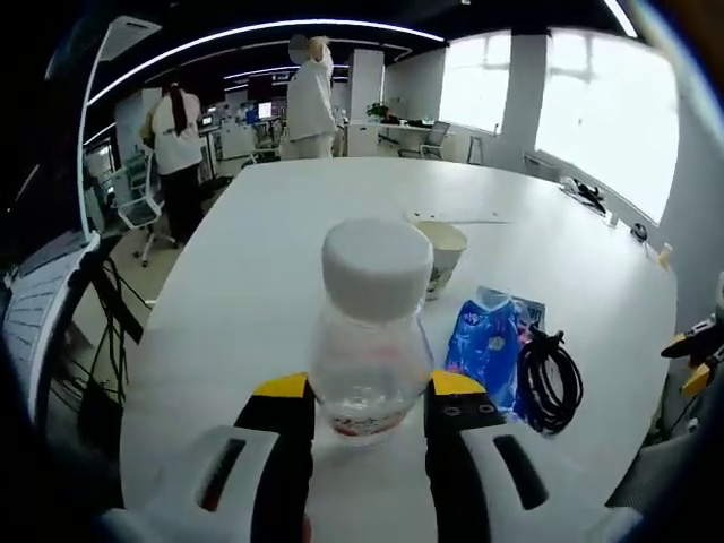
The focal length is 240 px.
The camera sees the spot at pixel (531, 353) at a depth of 20.1cm.
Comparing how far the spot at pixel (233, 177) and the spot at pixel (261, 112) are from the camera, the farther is the spot at pixel (233, 177).
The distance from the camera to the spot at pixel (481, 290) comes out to 27.7cm.
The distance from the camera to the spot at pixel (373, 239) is 6.5cm.
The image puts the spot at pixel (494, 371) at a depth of 18.3cm.
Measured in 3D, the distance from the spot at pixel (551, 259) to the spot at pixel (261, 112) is 333.1cm.
